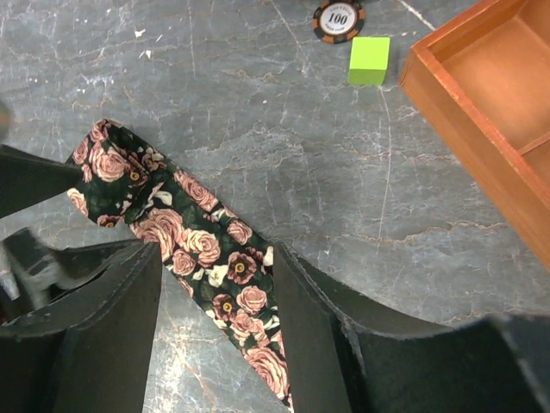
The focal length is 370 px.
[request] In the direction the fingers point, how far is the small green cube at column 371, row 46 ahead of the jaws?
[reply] 0.170 metres.
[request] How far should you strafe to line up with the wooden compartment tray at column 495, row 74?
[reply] Right 0.191 metres.
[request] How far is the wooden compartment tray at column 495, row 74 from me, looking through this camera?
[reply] 0.255 metres.
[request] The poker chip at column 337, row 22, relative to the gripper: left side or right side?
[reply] Right.
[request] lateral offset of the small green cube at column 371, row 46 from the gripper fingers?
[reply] Right 0.107 metres.
